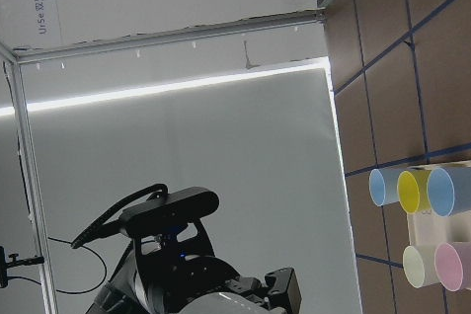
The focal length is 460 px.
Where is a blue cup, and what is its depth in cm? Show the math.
Position in the image: (383, 180)
Edges: (387, 168), (387, 203)
Apparent size = 203 - 168 = 35 px
Physical size ≈ 7.1 cm
Distance from the camera = focal length * physical size / apparent size = 460 * 7.1 / 35 = 93.3 cm
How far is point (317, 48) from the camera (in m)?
2.012
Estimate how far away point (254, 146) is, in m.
1.986
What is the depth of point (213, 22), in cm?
140.3
